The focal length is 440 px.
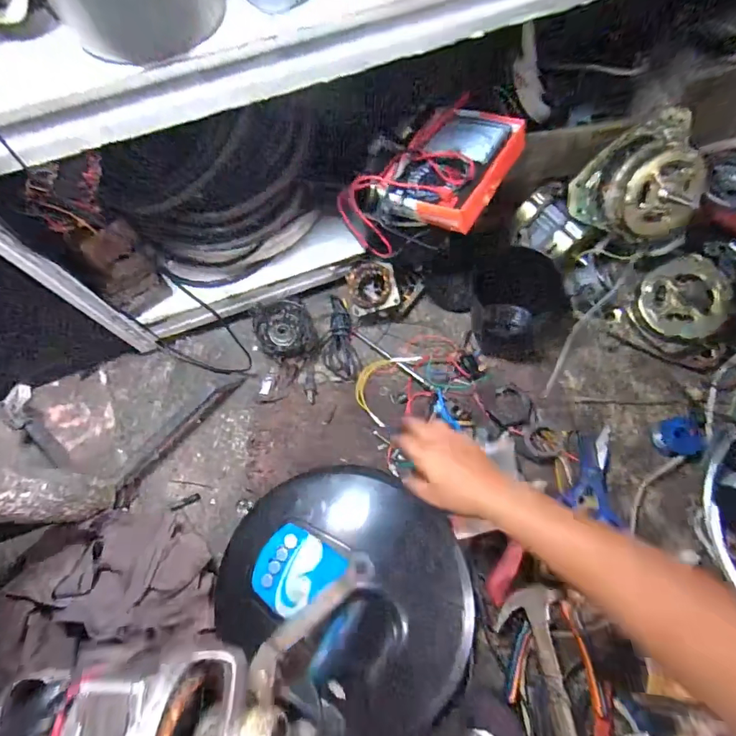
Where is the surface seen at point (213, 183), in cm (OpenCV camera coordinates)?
(-18.5, -22.1, 52.9)

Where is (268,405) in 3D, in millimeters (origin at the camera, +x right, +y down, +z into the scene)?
(-151, 57, 666)

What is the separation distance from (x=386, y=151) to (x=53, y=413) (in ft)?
2.085

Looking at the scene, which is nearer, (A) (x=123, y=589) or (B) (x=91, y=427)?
(A) (x=123, y=589)

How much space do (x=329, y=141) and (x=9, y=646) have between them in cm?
73.2

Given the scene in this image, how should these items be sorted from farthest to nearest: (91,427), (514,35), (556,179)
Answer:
(91,427) > (556,179) > (514,35)

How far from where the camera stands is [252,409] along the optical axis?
0.683m

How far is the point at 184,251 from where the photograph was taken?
613 mm

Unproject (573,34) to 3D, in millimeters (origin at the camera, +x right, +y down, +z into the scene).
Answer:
(253, -412, 545)

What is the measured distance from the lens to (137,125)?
1.231ft

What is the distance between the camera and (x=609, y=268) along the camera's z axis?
0.685 m

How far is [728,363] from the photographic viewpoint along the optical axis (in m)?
0.657

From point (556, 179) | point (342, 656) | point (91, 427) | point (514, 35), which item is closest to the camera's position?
point (342, 656)

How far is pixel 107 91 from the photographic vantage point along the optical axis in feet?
1.130

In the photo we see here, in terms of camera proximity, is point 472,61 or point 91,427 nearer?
point 472,61

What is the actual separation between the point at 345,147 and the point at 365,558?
0.528 m

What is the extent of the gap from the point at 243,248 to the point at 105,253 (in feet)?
0.578

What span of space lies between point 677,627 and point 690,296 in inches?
18.48

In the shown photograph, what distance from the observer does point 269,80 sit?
377 millimetres

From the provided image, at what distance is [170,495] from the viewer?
64.1cm

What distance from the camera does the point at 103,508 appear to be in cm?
56.1

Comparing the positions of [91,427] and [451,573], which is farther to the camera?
[91,427]

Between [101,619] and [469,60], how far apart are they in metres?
0.808
